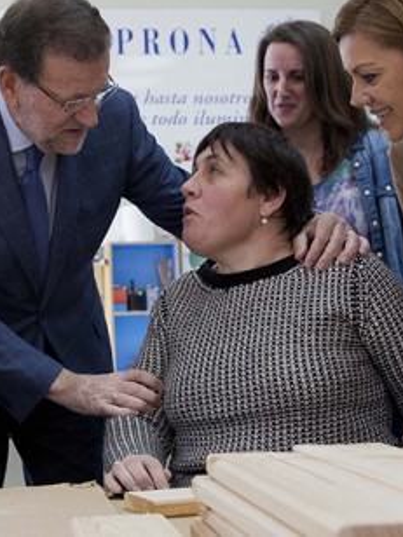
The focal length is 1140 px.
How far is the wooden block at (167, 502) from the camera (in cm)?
147.4
